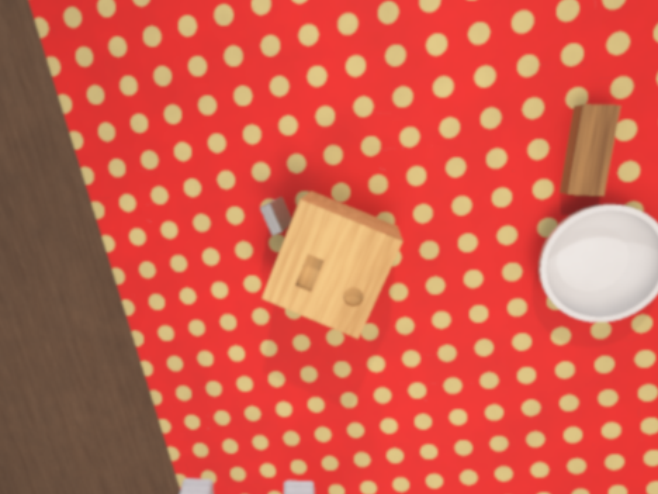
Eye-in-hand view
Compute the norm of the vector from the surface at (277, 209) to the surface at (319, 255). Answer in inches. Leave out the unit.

2.4

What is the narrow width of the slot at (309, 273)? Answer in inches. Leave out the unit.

0.5

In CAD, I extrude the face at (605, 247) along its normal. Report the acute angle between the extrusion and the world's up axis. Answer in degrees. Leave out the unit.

0

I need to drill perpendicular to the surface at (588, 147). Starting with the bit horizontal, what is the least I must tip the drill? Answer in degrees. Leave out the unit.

90

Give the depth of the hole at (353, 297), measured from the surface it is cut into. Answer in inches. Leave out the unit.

0.3

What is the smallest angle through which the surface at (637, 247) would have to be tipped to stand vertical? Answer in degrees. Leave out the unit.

52

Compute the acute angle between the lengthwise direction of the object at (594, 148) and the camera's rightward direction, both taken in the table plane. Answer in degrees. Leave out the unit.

87

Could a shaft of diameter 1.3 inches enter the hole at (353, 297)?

No.

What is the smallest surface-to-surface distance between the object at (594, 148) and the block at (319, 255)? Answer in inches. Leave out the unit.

5.4

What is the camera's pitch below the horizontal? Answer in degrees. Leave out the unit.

78

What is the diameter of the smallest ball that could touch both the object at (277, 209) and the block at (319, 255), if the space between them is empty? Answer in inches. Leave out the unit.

0.2

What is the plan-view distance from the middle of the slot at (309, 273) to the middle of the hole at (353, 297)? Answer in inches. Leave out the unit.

1.6

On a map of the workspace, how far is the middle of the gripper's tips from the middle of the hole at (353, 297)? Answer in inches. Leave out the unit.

1.3

